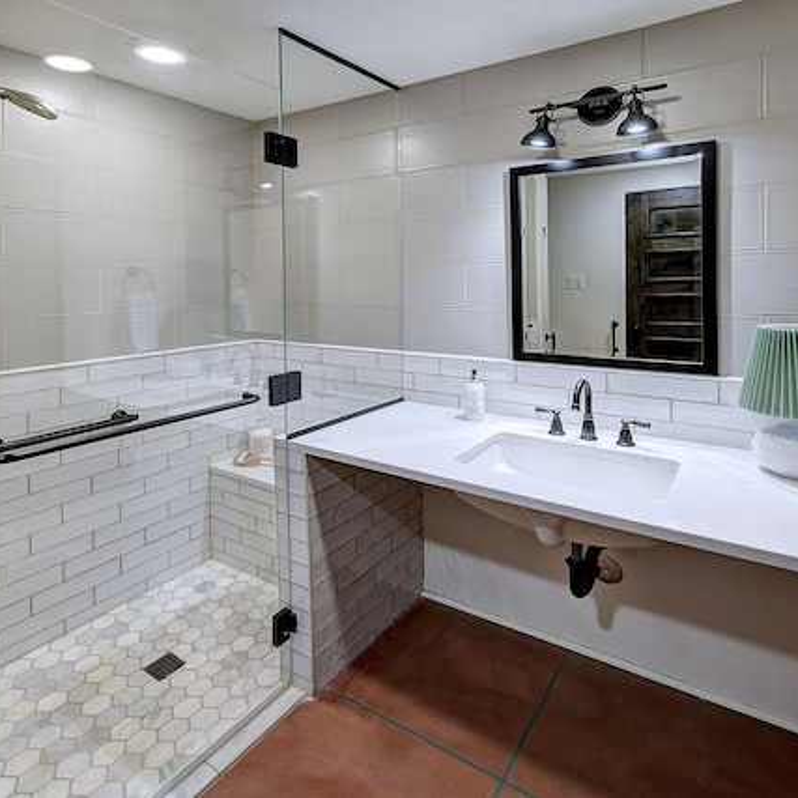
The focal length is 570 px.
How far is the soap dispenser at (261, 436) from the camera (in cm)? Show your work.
Endpoints: (261, 414), (261, 463)
Actual size ≈ 22.1 cm
Size in the image = 463 - 414 = 49 px
Distance = focal length * actual size / size in the image = 570 * 22.1 / 49 = 257.1 cm
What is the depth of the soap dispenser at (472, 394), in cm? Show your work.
Endpoints: (474, 368), (474, 421)
Actual size ≈ 19.2 cm
Size in the image = 421 - 368 = 53 px
Distance = focal length * actual size / size in the image = 570 * 19.2 / 53 = 206.5 cm
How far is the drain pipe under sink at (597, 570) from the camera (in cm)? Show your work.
Endpoints: (567, 571), (623, 571)
Actual size ≈ 17.0 cm
Size in the image = 623 - 567 = 56 px
Distance = focal length * actual size / size in the image = 570 * 17.0 / 56 = 173.0 cm
